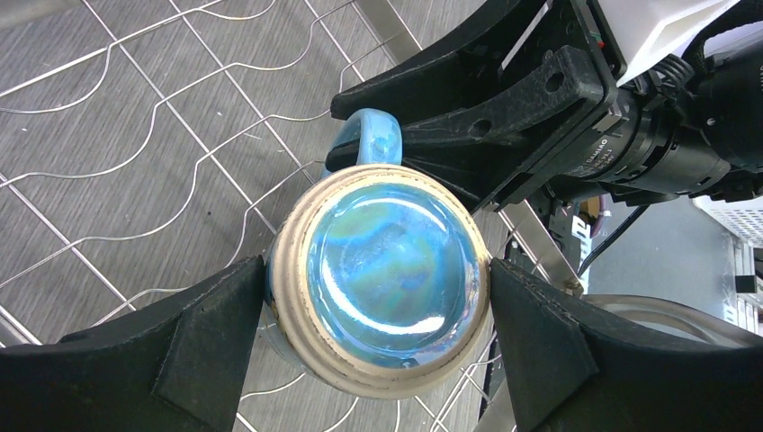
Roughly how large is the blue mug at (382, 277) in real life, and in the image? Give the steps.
True span ≈ 8.0 cm
Edge pixels: (321, 378), (440, 184)
Span in the image = √((440 − 321)² + (378 − 184)²) = 228 px
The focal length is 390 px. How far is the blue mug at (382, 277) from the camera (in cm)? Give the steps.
Distance = focal length × true span / span in the image = 390 × 8.0 / 228 = 13.7 cm
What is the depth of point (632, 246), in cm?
51.5
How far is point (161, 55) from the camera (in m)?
0.264
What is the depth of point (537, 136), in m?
0.160
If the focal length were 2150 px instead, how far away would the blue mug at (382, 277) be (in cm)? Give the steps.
Distance = focal length × true span / span in the image = 2150 × 8.0 / 228 = 75.4 cm
